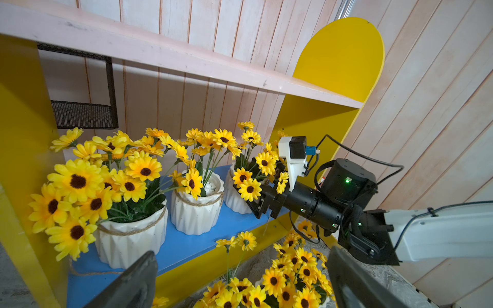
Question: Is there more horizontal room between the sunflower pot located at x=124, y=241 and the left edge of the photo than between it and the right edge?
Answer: No.

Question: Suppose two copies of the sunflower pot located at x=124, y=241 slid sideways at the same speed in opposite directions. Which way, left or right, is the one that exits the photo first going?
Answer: Left.

